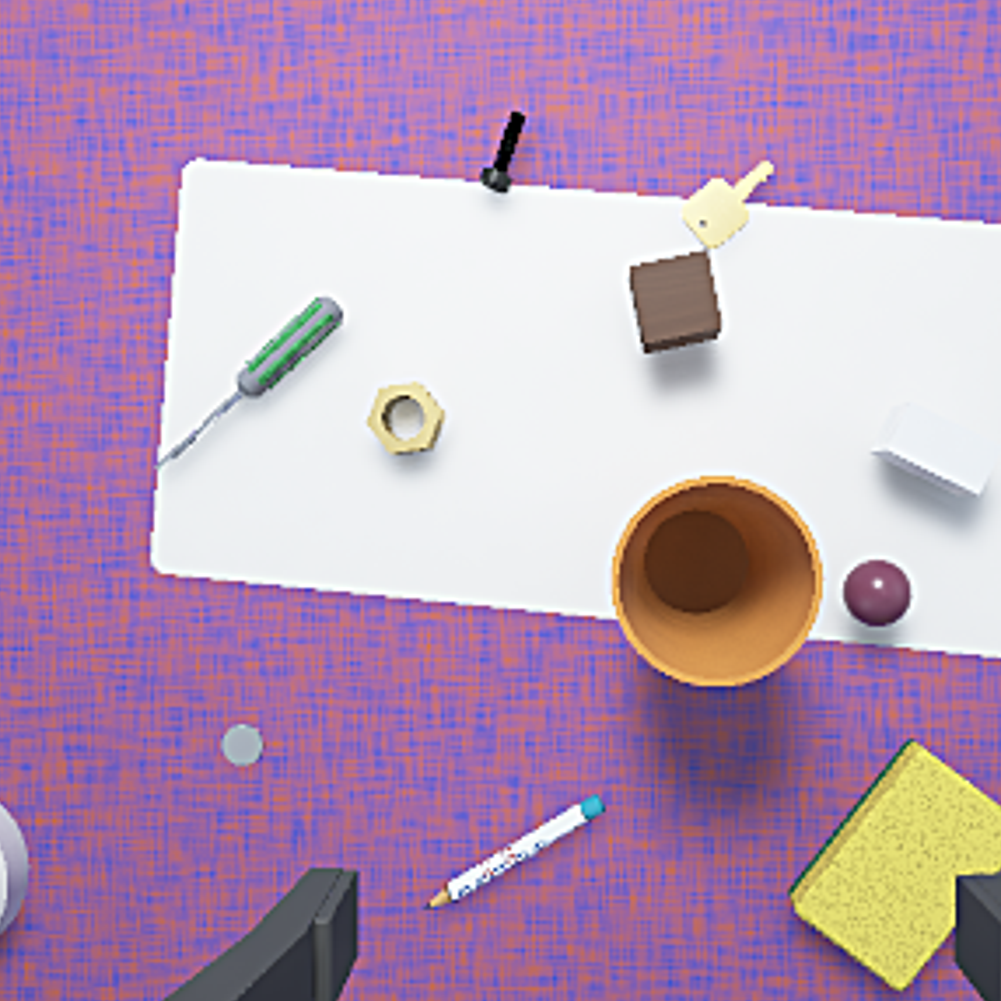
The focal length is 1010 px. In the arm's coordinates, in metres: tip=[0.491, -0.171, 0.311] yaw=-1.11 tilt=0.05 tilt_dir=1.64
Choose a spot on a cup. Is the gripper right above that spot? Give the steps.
Cup: pixel (715, 579)
Where the gripper would land: (633, 633)
Error right in the picture ≈ 0.041 m
Error up in the picture ≈ 0.012 m
Picture right, in the arm's axes = (cos(yaw), sin(yaw)) = (cos(-1.11), sin(-1.11)) = (0.445, -0.896)
Picture up, in the arm's axes = (-sin(yaw), cos(yaw)) = (0.896, 0.445)
Move = error right × picture right + error up × picture up = 0.041 × (0.445, -0.896) + 0.012 × (0.896, 0.445) = (0.029, -0.031) m
Target = tip + move = (0.491, -0.171) + (0.029, -0.031) = (0.520, -0.202) m
Length of the move = √(0.029² + (-0.031)²) = 0.042 m
Lined up (within 0.02 m)? 0.042 ≥ 0.02, so no
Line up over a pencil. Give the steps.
Pencil: pixel (519, 852)
Where the gripper would land: (633, 633)
Error right in the picture ≈ -0.054 m
Error up in the picture ≈ -0.124 m
Picture right, in the arm's axes = (cos(yaw), sin(yaw)) = (cos(-1.11), sin(-1.11)) = (0.445, -0.896)
Picture up, in the arm's axes = (-sin(yaw), cos(yaw)) = (0.896, 0.445)
Move = error right × picture right + error up × picture up = -0.054 × (0.445, -0.896) + (-0.124) × (0.896, 0.445) = (-0.135, -0.007) m
Target = tip + move = (0.491, -0.171) + (-0.135, -0.007) = (0.356, -0.178) m
Length of the move = √((-0.135)² + (-0.007)²) = 0.135 m
Lined up before moving (within 0.02 m)? 0.135 ≥ 0.02, so no
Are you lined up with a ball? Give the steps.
Ball: pixel (876, 593)
Where the gripper would land: (633, 633)
Error right in the picture ≈ 0.112 m
Error up in the picture ≈ 0.009 m
Picture right, in the arm's axes = (cos(yaw), sin(yaw)) = (cos(-1.11), sin(-1.11)) = (0.445, -0.896)
Picture up, in the arm's axes = (-sin(yaw), cos(yaw)) = (0.896, 0.445)
Move = error right × picture right + error up × picture up = 0.112 × (0.445, -0.896) + 0.009 × (0.896, 0.445) = (0.058, -0.096) m
Target = tip + move = (0.491, -0.171) + (0.058, -0.096) = (0.549, -0.267) m
Length of the move = √(0.058² + (-0.096)²) = 0.112 m
Lined up (within 0.02 m)? 0.112 ≥ 0.02, so no
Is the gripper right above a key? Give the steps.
Key: pixel (722, 208)
Where the gripper would land: (633, 633)
Error right in the picture ≈ 0.041 m
Error up in the picture ≈ 0.192 m
Picture right, in the arm's axes = (cos(yaw), sin(yaw)) = (cos(-1.11), sin(-1.11)) = (0.445, -0.896)
Picture up, in the arm's axes = (-sin(yaw), cos(yaw)) = (0.896, 0.445)
Move = error right × picture right + error up × picture up = 0.041 × (0.445, -0.896) + 0.192 × (0.896, 0.445) = (0.190, 0.049) m
Target = tip + move = (0.491, -0.171) + (0.190, 0.049) = (0.681, -0.122) m
Length of the move = √(0.190² + 0.049²) = 0.196 m
Lined up (within 0.02 m)? 0.196 ≥ 0.02, so no
